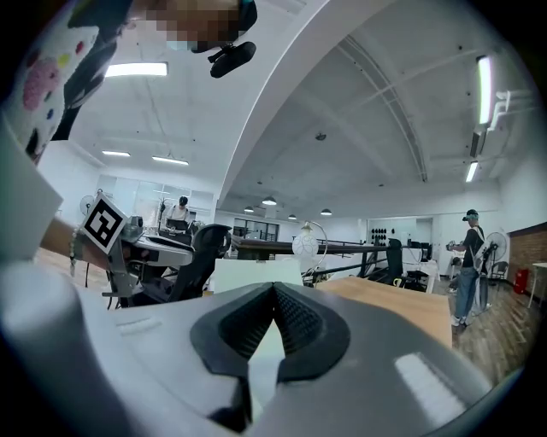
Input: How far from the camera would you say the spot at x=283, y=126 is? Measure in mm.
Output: The spot at x=283, y=126 sits about 2590 mm away.
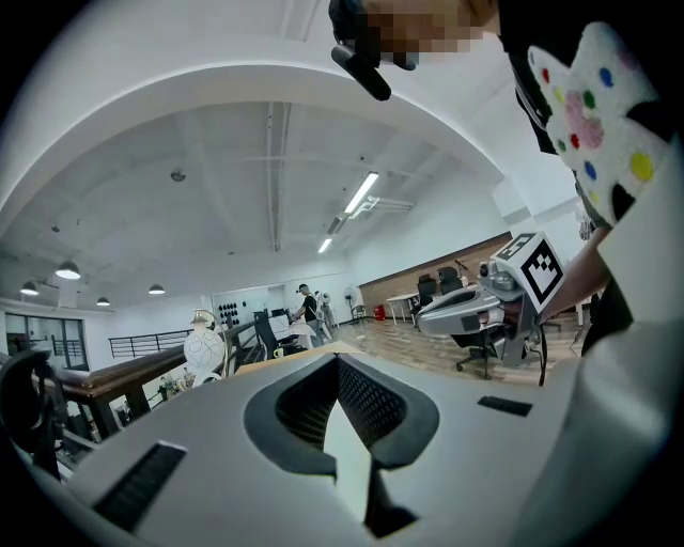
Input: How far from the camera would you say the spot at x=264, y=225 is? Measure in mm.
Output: The spot at x=264, y=225 sits about 4161 mm away.
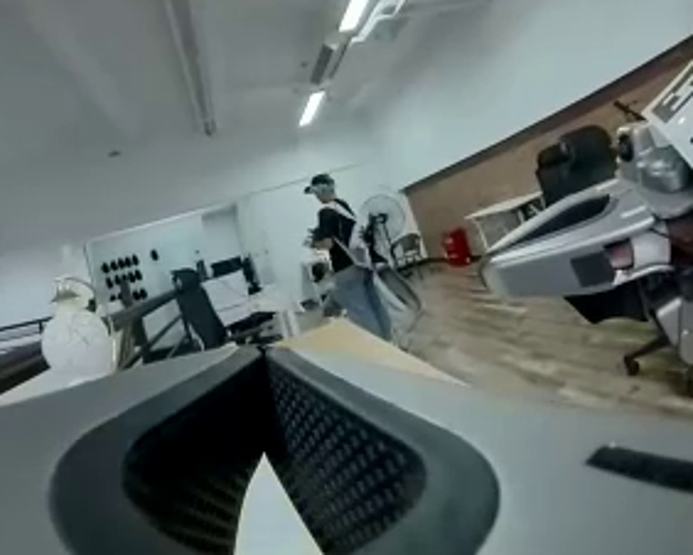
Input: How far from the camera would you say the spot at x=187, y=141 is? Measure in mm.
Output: The spot at x=187, y=141 sits about 5320 mm away.
